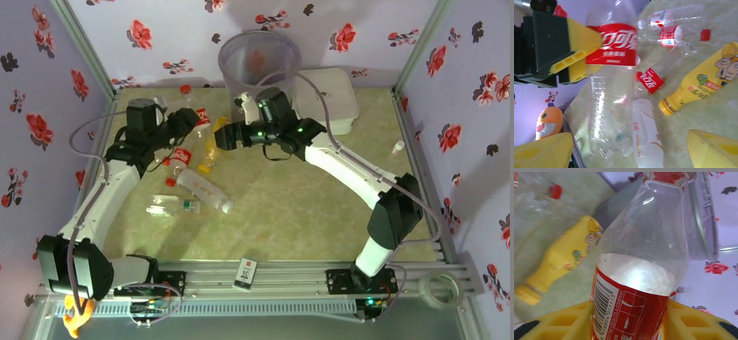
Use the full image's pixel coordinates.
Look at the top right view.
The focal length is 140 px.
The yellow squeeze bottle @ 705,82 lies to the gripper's right.
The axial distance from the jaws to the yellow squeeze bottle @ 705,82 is 18.3 cm.
